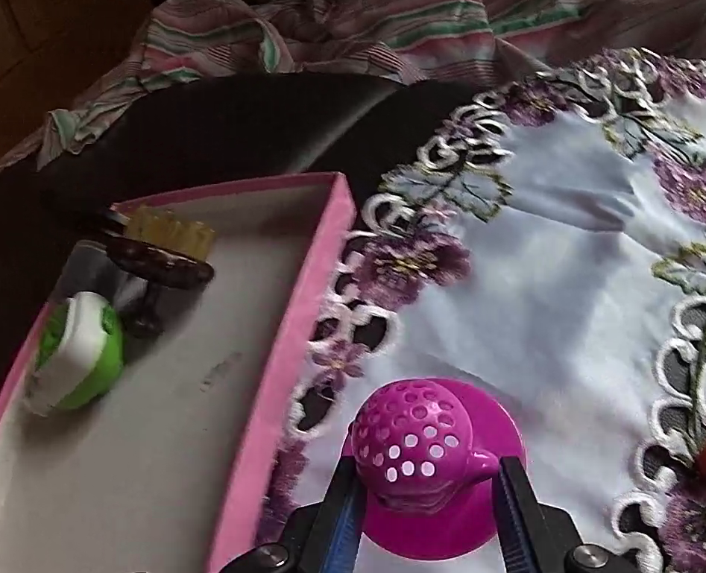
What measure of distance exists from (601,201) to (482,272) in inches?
3.58

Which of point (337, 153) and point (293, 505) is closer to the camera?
point (293, 505)

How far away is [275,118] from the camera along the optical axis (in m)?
0.403

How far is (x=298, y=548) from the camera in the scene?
2.96 inches

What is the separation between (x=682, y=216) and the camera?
219 millimetres

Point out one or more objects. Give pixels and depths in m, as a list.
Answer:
- dark brown clip (162, 267): 0.212 m
- embroidered white cloth (587, 289): 0.201 m

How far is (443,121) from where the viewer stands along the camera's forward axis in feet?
1.059

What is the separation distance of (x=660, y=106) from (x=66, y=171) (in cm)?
65.5

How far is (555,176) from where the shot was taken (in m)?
0.257

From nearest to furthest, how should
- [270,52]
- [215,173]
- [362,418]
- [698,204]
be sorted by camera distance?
[362,418]
[698,204]
[215,173]
[270,52]

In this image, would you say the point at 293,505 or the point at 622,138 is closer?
the point at 293,505

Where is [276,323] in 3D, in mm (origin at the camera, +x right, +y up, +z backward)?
(-37, -17, -222)

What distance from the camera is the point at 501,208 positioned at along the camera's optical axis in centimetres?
24.8

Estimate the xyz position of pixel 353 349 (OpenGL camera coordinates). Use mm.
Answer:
(0, -28, -206)

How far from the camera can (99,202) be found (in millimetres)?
401

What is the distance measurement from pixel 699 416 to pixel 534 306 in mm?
93

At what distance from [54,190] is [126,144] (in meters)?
0.114

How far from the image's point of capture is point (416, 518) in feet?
0.354
